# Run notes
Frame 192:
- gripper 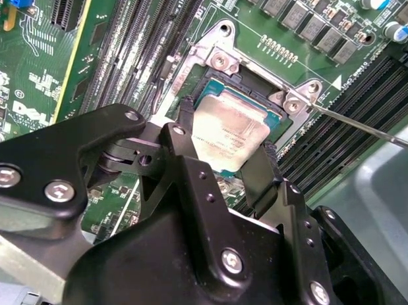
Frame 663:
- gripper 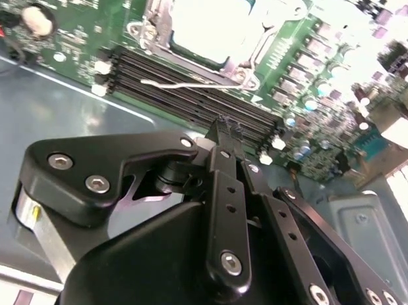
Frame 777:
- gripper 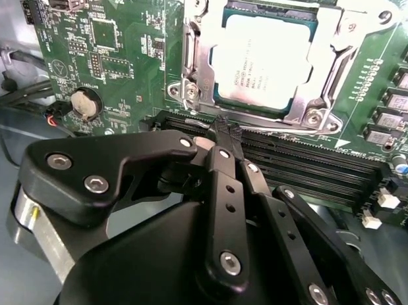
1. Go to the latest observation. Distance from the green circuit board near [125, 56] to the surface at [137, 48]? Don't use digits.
One centimetre
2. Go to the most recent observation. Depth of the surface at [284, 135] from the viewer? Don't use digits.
Sixteen centimetres
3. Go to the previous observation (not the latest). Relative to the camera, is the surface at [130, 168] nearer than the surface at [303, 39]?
Yes
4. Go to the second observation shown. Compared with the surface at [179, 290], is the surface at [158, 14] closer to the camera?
No
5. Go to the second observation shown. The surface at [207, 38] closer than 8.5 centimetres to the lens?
No
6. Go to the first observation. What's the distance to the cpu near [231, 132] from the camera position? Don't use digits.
Fourteen centimetres
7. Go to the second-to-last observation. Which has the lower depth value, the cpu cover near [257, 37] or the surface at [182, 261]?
The surface at [182, 261]
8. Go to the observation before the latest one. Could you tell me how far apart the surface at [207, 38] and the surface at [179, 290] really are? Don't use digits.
Sixteen centimetres
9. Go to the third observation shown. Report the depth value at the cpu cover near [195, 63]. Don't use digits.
Fourteen centimetres
